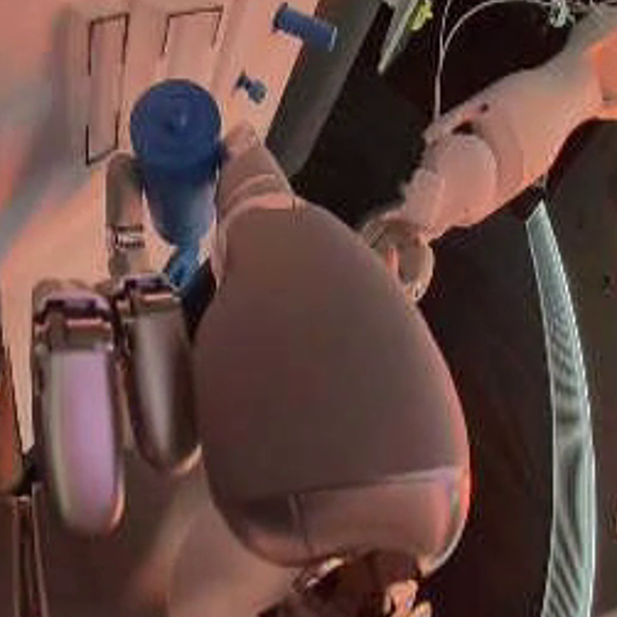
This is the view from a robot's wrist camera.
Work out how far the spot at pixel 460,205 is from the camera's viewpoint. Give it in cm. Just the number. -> 38.4
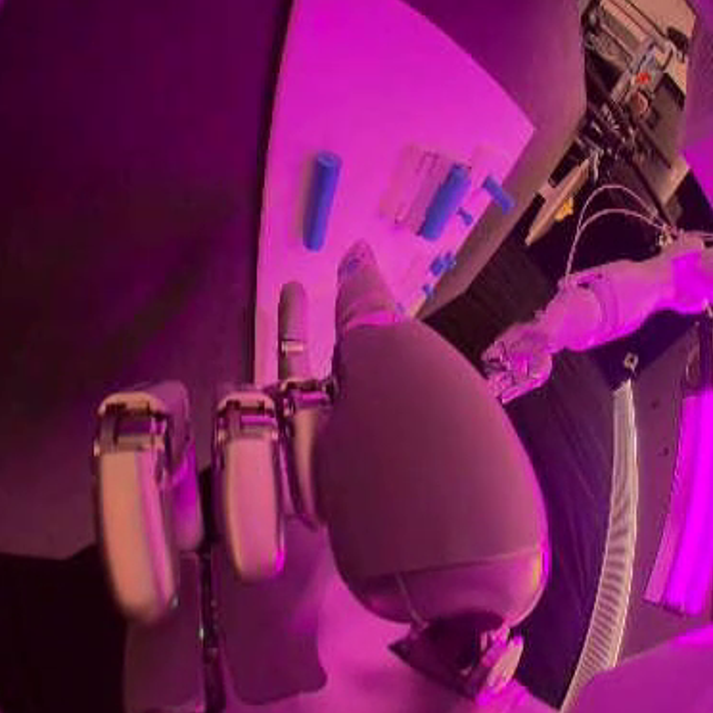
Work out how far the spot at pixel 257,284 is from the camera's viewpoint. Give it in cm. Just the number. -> 16.5
